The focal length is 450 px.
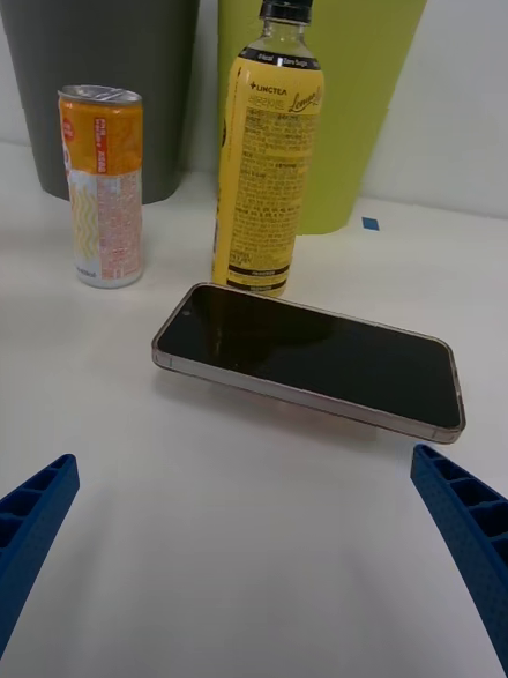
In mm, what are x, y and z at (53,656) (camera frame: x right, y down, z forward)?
(-69, 109, 154)

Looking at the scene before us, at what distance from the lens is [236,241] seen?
0.330m

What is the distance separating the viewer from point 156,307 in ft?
1.096

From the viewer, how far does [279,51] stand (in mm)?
266

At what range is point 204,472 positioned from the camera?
0.223 metres

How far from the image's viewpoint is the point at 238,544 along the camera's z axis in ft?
0.643

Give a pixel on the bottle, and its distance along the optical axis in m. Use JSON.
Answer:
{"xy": [269, 157], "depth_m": 0.291}

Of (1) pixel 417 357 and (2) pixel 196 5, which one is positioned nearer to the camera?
(1) pixel 417 357

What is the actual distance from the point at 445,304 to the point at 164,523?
31.1 cm

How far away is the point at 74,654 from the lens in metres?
0.155

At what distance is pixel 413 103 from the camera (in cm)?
55.3

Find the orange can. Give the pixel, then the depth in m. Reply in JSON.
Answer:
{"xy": [101, 186], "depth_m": 0.296}

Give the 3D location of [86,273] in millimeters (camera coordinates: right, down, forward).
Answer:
(-126, -49, 336)

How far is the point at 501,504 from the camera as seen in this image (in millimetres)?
115

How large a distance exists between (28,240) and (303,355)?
283 mm

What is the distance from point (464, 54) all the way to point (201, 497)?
1.883 ft

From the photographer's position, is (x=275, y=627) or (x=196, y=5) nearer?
(x=275, y=627)

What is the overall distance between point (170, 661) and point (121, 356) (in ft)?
0.562
